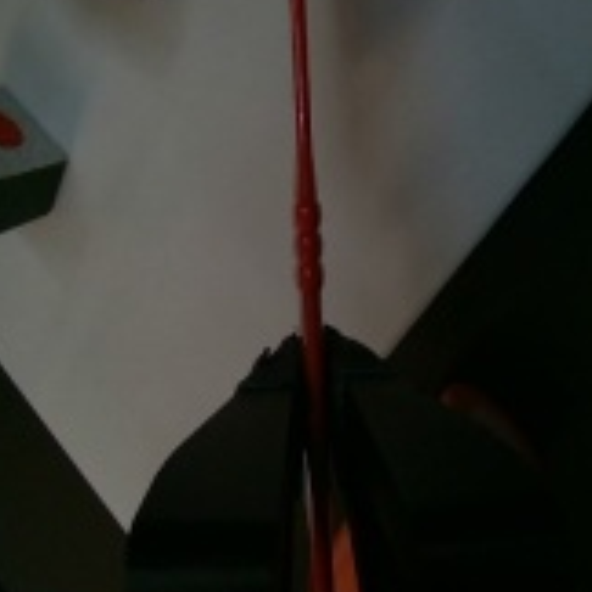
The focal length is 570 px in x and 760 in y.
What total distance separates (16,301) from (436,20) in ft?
0.638

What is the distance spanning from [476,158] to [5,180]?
154 mm

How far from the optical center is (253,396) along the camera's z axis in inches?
4.26

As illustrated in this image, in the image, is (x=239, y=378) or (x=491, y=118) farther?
(x=239, y=378)

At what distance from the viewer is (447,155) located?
0.554 feet

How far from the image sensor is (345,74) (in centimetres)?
17.4

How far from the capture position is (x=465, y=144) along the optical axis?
0.166 meters

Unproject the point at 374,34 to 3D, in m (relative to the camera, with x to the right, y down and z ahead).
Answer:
(0.023, -0.058, 0.169)

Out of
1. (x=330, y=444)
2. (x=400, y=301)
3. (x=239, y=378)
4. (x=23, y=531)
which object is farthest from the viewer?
(x=23, y=531)

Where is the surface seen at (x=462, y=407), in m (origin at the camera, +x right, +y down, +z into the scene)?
(0.051, 0.026, 0.178)

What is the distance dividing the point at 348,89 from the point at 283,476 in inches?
4.49

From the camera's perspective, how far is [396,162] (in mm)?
175

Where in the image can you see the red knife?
(301, 89)

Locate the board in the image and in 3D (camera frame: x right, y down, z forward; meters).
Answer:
[180, 49], at (-0.039, -0.063, 0.193)

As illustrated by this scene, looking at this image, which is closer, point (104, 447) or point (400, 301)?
point (400, 301)

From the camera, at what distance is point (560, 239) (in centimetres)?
16.4

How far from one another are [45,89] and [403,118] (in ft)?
0.455

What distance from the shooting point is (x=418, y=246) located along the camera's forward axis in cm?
17.8

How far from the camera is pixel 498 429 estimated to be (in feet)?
0.572
